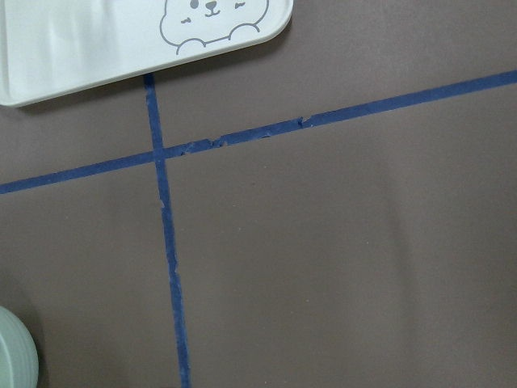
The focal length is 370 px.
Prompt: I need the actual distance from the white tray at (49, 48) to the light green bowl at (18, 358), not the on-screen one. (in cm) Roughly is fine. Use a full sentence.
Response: The light green bowl at (18, 358) lies at a distance from the white tray at (49, 48) of about 29 centimeters.

